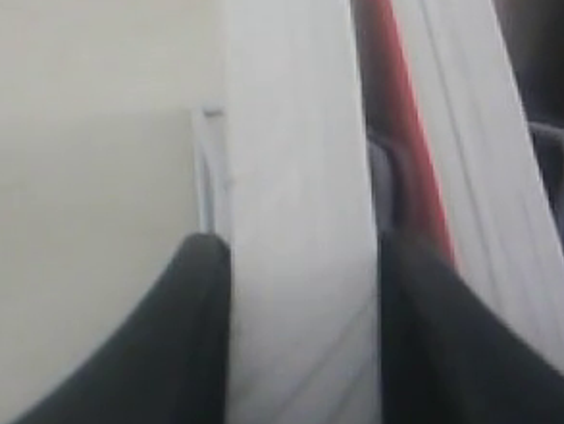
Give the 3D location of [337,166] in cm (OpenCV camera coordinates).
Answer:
(0.7, -0.6, 11.6)

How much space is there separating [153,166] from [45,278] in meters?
0.06

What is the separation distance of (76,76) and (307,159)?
0.911 feet

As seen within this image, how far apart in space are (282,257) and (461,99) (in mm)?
52

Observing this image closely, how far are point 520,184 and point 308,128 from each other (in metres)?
0.04

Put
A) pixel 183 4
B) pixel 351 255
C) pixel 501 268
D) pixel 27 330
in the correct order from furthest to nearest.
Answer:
pixel 183 4, pixel 27 330, pixel 501 268, pixel 351 255

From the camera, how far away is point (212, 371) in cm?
8.3

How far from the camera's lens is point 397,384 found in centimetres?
8.1

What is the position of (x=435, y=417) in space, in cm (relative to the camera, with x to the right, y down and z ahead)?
(1.2, 1.6, 7.6)

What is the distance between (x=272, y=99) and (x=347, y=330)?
0.125ft

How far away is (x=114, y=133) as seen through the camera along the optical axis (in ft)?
1.21

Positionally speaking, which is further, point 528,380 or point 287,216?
point 287,216

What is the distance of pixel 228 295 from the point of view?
0.336 ft

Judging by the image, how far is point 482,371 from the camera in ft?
0.27

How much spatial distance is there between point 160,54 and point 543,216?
0.27m

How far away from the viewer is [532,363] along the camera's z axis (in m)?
0.08

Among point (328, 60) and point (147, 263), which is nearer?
point (328, 60)

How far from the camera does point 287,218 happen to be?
0.371 ft

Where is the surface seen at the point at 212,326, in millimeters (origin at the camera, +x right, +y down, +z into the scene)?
(-7, 11, 95)

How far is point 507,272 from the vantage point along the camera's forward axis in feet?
0.45

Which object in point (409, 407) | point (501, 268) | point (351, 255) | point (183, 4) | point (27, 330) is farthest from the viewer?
point (183, 4)

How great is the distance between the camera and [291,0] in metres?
0.12

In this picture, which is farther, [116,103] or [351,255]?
[116,103]
